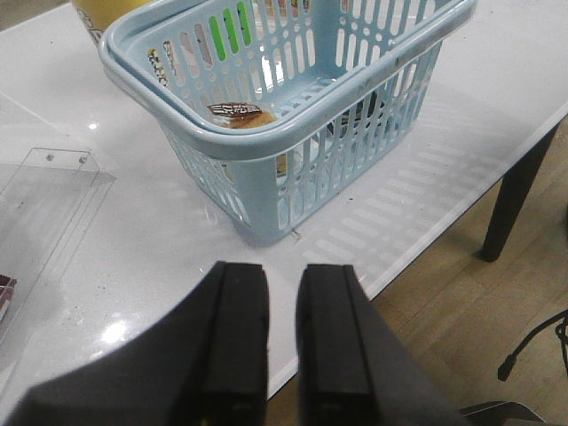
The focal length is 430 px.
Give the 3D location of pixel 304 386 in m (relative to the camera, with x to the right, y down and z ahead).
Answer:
(0.003, 0.033, 0.075)

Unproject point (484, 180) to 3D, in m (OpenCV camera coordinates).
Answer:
(0.225, -0.014, 0.494)

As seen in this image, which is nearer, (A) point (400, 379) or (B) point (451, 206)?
(A) point (400, 379)

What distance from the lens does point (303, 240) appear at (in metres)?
0.462

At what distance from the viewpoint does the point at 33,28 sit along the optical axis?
77.8 centimetres

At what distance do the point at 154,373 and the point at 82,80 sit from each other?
2.302 ft

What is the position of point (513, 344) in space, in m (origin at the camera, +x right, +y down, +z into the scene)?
(0.598, 0.396, 1.147)

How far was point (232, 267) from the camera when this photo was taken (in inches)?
4.37

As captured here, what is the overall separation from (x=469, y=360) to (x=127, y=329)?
1.005m

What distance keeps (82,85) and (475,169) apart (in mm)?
568

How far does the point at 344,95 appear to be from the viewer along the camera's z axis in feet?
1.050

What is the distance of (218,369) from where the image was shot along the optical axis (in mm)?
75

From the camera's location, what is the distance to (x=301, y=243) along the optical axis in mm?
460

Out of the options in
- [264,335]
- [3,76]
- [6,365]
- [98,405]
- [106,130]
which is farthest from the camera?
[3,76]

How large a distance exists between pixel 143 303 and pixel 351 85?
0.288 meters

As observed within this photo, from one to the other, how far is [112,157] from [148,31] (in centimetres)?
20.1

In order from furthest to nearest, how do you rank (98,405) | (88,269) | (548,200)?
(548,200)
(88,269)
(98,405)

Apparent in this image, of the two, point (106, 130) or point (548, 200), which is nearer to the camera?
point (106, 130)

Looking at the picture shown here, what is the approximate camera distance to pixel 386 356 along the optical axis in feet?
0.259

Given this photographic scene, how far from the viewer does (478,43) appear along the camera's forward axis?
650 millimetres

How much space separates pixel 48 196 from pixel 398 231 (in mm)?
414

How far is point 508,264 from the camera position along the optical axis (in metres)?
1.290

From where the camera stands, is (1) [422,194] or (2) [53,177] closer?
(1) [422,194]
